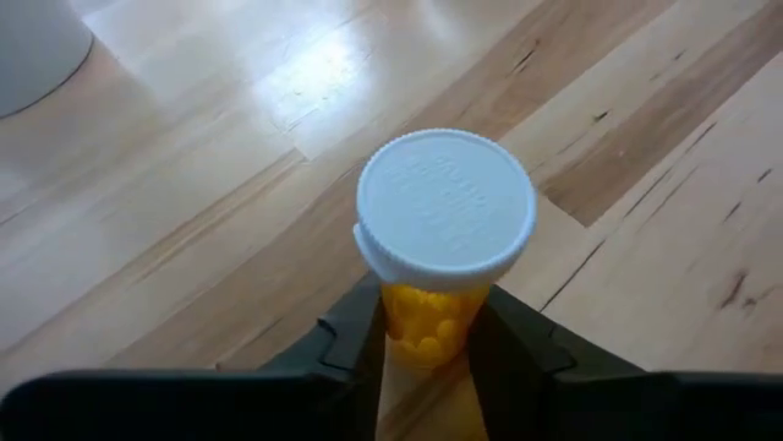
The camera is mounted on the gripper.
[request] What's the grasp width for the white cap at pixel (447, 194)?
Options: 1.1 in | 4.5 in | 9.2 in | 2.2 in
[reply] 1.1 in
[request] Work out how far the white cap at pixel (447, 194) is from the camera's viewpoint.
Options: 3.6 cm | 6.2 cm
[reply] 6.2 cm
